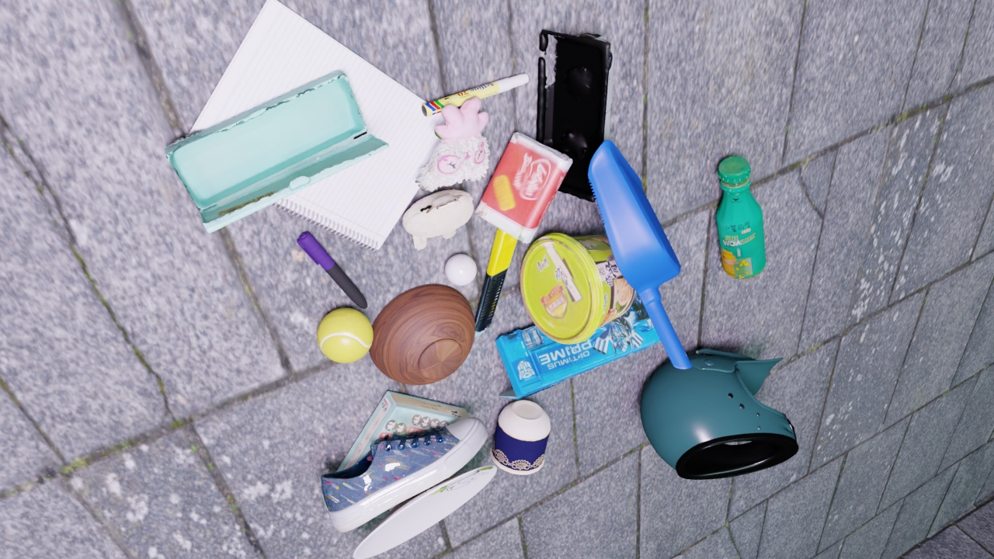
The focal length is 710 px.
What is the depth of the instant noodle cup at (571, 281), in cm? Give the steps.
Opposite edges: (520, 290), (635, 291)
True size ≈ 15.1 cm
Apparent size = √((635 - 520)² + (291 - 290)²) = 115 px
Distance = focal length × true size / apparent size = 710 × 15.1 / 115 = 93.2 cm
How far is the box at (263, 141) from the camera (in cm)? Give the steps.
Opposite edges: (186, 191), (360, 108)
True size ≈ 18.1 cm
Apparent size = √((360 - 186)² + (191 - 108)²) = 193 px
Distance = focal length × true size / apparent size = 710 × 18.1 / 193 = 66.6 cm
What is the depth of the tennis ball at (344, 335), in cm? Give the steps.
Opposite edges: (316, 335), (373, 335)
True size ≈ 6.8 cm
Apparent size = 373 - 316 = 57 px
Distance = focal length × true size / apparent size = 710 × 6.8 / 57 = 84.7 cm
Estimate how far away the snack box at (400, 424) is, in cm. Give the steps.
Opposite edges: (332, 473), (468, 413)
True size ≈ 21.2 cm
Apparent size = √((468 - 332)² + (473 - 413)²) = 149 px
Distance = focal length × true size / apparent size = 710 × 21.2 / 149 = 101.0 cm
